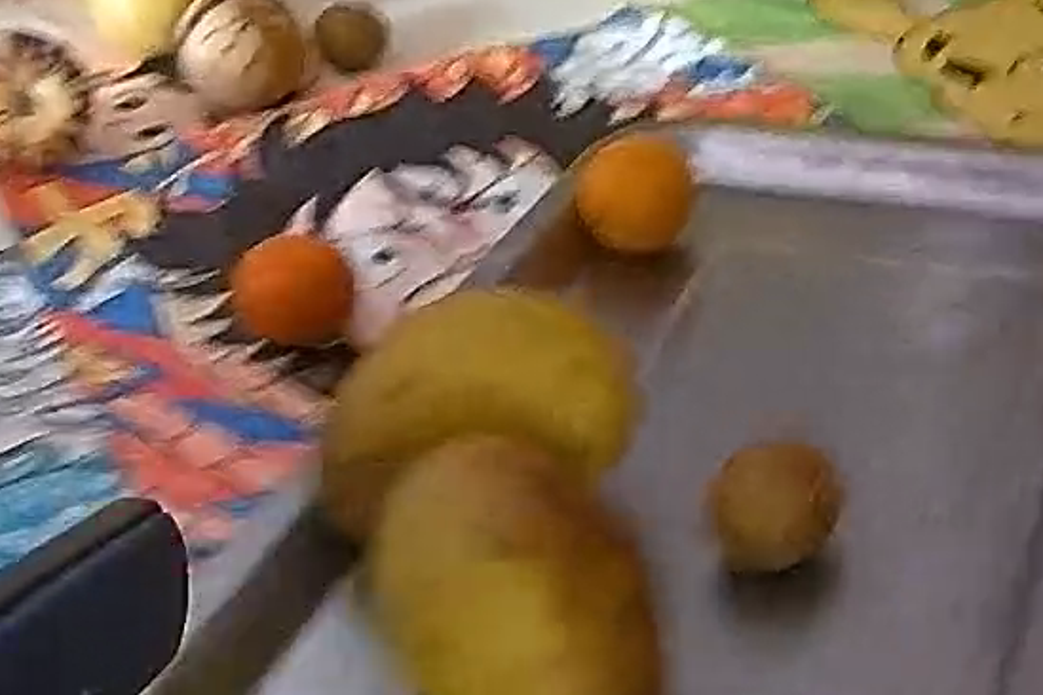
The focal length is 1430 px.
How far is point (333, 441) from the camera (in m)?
0.299
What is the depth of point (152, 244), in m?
0.427
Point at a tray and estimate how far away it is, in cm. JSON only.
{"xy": [1009, 268], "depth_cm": 40.4}
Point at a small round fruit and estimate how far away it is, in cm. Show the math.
Pixel: (774, 502)
Edges: (763, 442), (790, 578)
Apparent span = √((790 − 763)² + (578 − 442)²) = 139 px
Actual span ≈ 3.1 cm
Depth = focal length × actual span ÷ apparent span = 1430 × 3.1 ÷ 139 = 31.9 cm
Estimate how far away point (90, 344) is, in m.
0.377
